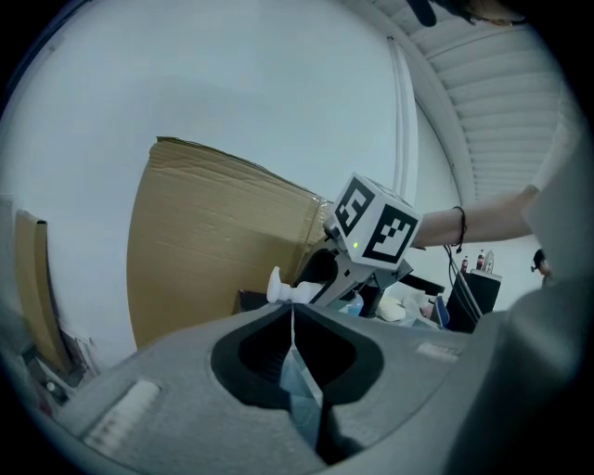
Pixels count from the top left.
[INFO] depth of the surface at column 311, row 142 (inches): 11
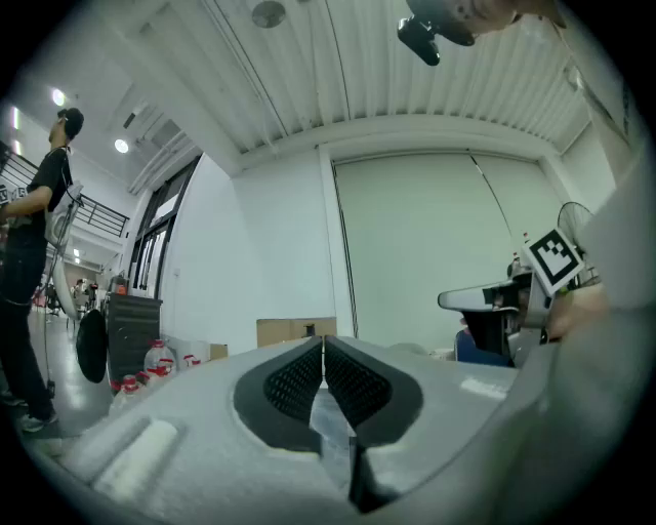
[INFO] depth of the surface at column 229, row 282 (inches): 50
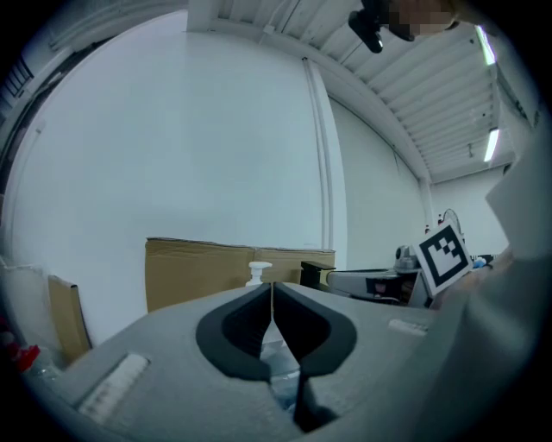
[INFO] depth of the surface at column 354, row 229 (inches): 34
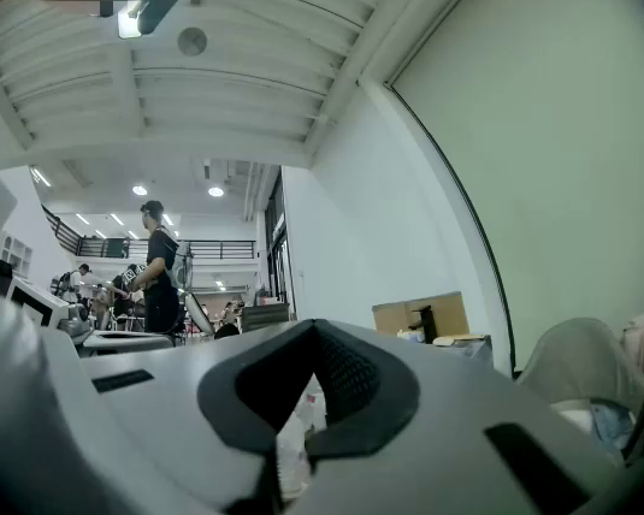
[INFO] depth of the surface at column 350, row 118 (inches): 52
